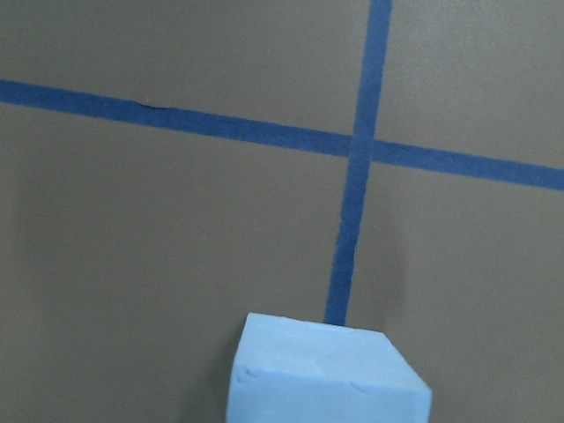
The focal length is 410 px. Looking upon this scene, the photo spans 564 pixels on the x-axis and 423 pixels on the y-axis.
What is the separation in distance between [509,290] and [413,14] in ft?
0.437

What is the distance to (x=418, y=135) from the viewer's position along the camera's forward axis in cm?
18.4

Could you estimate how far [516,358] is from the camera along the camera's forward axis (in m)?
0.186

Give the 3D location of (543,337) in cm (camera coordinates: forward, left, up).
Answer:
(18.6, -12.0, -5.8)

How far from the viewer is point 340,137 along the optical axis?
183 millimetres

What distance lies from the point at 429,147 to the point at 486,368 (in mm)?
104

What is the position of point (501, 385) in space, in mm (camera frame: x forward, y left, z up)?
(186, -101, -81)

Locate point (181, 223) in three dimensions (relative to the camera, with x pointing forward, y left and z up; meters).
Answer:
(0.181, 0.045, -0.006)

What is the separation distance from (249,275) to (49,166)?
0.331 feet

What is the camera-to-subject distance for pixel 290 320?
0.587 ft

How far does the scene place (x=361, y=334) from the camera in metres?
0.171

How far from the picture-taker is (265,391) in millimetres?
120

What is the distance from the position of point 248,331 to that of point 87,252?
0.271ft

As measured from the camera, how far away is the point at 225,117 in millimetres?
182

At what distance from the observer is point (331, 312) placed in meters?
0.183

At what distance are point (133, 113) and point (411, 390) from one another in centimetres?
15.5

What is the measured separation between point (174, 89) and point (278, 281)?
0.320 feet

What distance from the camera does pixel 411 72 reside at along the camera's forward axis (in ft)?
0.603
